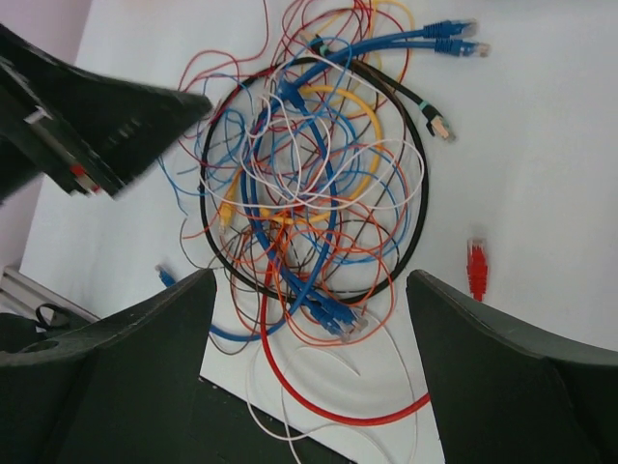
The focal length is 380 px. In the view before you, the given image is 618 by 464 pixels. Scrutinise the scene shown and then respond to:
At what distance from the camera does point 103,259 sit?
1.777ft

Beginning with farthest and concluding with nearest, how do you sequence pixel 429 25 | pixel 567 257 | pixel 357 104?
pixel 357 104
pixel 429 25
pixel 567 257

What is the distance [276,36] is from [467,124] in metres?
0.253

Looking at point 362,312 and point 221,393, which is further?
point 221,393

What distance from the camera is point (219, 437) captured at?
393mm

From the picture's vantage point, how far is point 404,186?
0.332m

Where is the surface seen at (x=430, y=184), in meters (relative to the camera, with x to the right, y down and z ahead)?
(0.101, -0.043, 0.326)

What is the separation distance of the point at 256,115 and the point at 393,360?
300mm

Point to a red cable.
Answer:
(317, 409)

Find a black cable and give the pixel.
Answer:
[425, 185]

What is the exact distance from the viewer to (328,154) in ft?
1.164

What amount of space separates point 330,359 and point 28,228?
0.670 m

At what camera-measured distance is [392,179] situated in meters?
0.341

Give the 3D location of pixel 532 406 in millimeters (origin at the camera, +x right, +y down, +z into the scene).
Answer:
(37, 29, 64)

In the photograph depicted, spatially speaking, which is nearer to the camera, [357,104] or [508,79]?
[508,79]

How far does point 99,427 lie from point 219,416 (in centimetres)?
36.8

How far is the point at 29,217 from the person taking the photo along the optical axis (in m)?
0.699

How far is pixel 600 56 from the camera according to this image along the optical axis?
0.909 ft

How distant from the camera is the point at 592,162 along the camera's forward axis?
270mm
